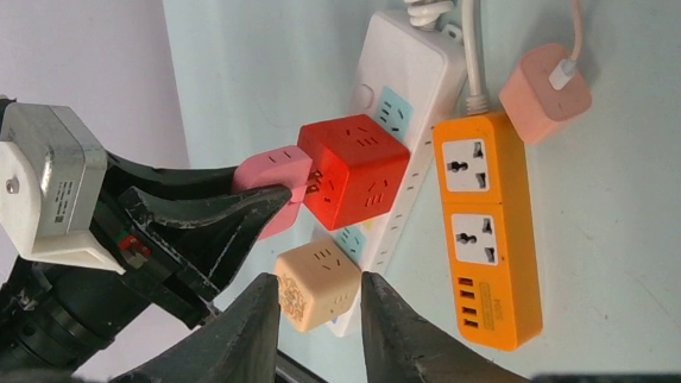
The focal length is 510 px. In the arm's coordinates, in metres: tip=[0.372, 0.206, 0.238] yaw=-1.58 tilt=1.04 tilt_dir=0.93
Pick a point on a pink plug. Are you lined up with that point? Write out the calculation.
Pink plug: pixel (271, 177)
Spot straight below the gripper: (655, 169)
Error right in the image ~ -0.160 m
Error up in the image ~ -0.017 m
Image right, in the arm's axes = (cos(yaw), sin(yaw)) = (cos(-1.58), sin(-1.58)) = (-0.009, -1.000)
Image up, in the arm's axes = (-sin(yaw), cos(yaw)) = (1.000, -0.009)
Move = error right * image right + error up * image up = -0.160 * (-0.009, -1.000) + (-0.017) * (1.000, -0.009) = (-0.016, 0.160) m
Target = tip + move = (0.372, 0.206) + (-0.016, 0.160) = (0.356, 0.366) m
Distance to move = sqrt((-0.016)**2 + 0.160**2) = 0.161 m
Lined up (within 0.02 m)? 0.161 >= 0.02, so no
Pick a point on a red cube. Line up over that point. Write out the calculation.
Red cube: pixel (354, 165)
Spot straight below the gripper: (655, 169)
Error right in the image ~ -0.149 m
Error up in the image ~ -0.016 m
Image right, in the arm's axes = (cos(yaw), sin(yaw)) = (cos(-1.58), sin(-1.58)) = (-0.009, -1.000)
Image up, in the arm's axes = (-sin(yaw), cos(yaw)) = (1.000, -0.009)
Move = error right * image right + error up * image up = -0.149 * (-0.009, -1.000) + (-0.016) * (1.000, -0.009) = (-0.015, 0.149) m
Target = tip + move = (0.372, 0.206) + (-0.015, 0.149) = (0.357, 0.355) m
Distance to move = sqrt((-0.015)**2 + 0.149**2) = 0.150 m
Already lined up (within 0.02 m)? 0.150 >= 0.02, so no
